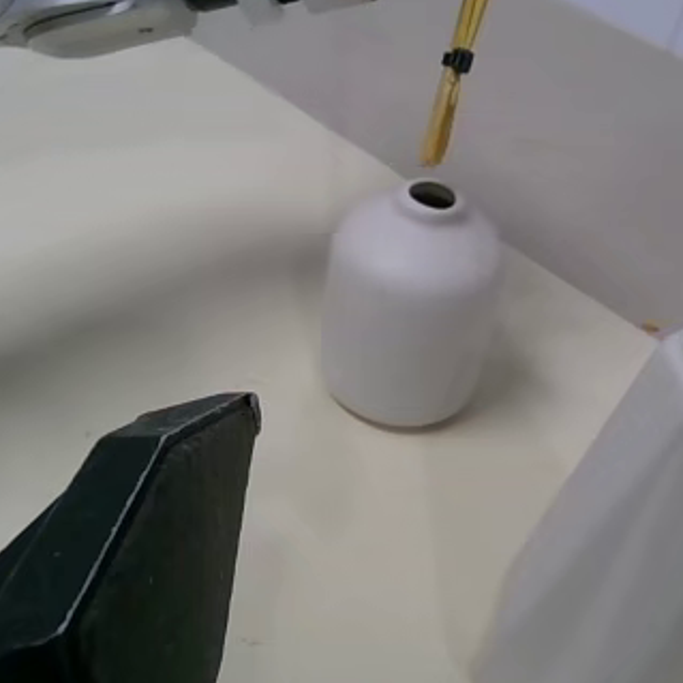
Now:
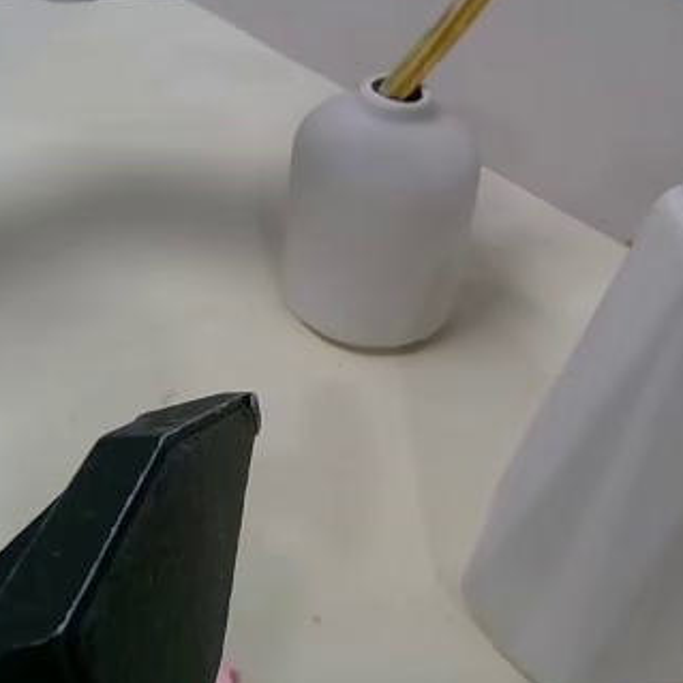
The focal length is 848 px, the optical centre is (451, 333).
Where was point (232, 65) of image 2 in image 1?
[278, 137]
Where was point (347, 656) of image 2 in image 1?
out of view
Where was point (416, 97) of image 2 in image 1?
[449, 203]
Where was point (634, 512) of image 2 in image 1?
[629, 617]
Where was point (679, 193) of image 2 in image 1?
[678, 341]
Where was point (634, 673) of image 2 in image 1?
out of view
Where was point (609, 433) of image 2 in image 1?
[608, 546]
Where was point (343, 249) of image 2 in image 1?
[376, 340]
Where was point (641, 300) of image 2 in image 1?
[641, 432]
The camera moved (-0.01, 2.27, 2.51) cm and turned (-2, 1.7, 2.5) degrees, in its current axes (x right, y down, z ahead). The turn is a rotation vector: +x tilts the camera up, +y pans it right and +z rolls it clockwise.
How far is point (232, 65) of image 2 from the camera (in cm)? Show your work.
Match in image 1: (278, 137)
Lens distortion: small
With the camera's turn undone = (278, 137) rotated by (2, -1.7, -2.5) degrees = (241, 113)
Disparity in y = 113 - 65 = 48 px
Pixels from centre = 113 - 333 = -220 px
Depth = (focal length · move down - pixels from centre · move ahead) / disparity = (848 · 2.27 - (-220) · 2.51) / 48 = (1924.96 - (-552.2)) / 48 = 2477.16 / 48 = 51.6 cm
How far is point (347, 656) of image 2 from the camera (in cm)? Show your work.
Match in image 1: out of view, so can't triangulate
Depth by eye ≈ 24.6 cm
